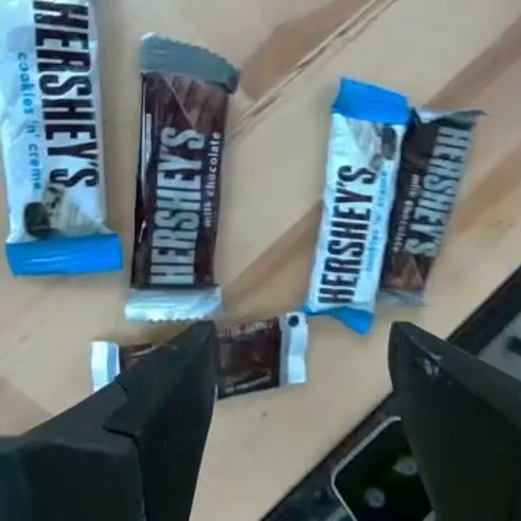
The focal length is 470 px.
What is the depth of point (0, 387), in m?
0.157
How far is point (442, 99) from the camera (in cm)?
18.3
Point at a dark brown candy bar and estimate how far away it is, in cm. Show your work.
Position in the image: (440, 130)
Edges: (389, 301), (447, 111)
Size in pixels = sqrt((447 - 389)**2 + (301 - 111)**2) = 199 px
Physical size ~ 8.0 cm
Distance from the camera = focal length * physical size / size in pixels = 470 * 8.0 / 199 = 18.9 cm
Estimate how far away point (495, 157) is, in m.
0.198
